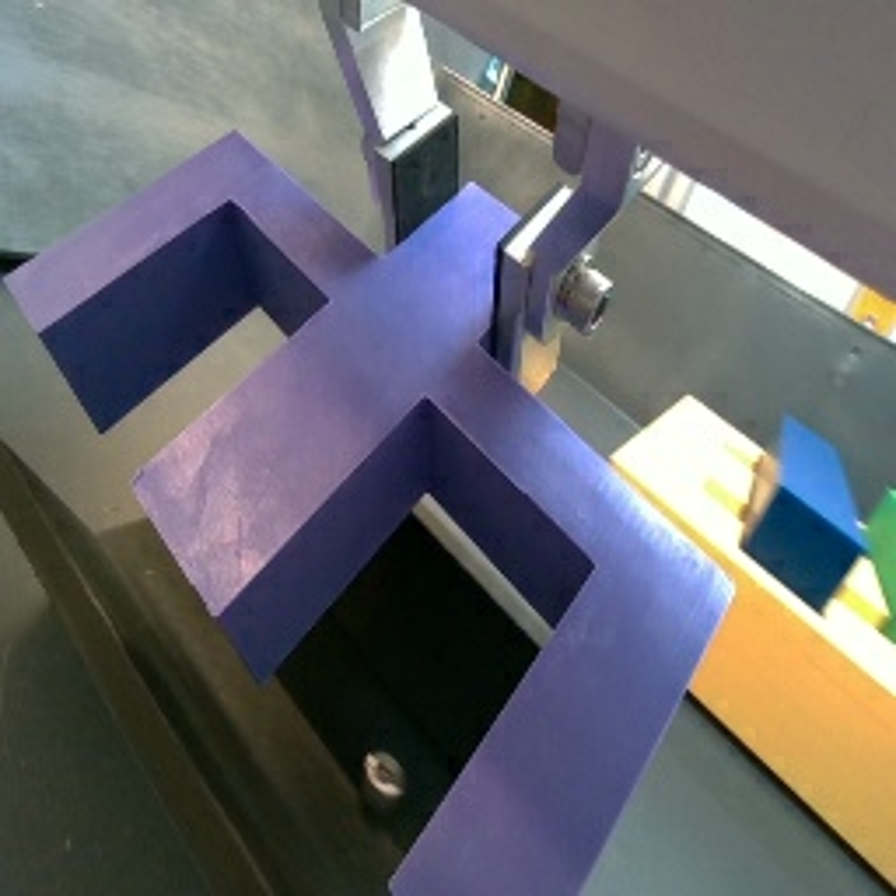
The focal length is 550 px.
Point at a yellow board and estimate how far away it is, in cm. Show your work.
Pixel: (810, 694)
Endpoints: (702, 699), (842, 606)
Span in the image = sqrt((842 - 702)**2 + (699 - 606)**2) = 168 px
Real span ~ 6.9 cm
Distance = focal length * real span / span in the image = 550 * 6.9 / 168 = 22.6 cm
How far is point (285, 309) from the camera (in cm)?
15.1
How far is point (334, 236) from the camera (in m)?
0.14
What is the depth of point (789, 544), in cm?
22.9
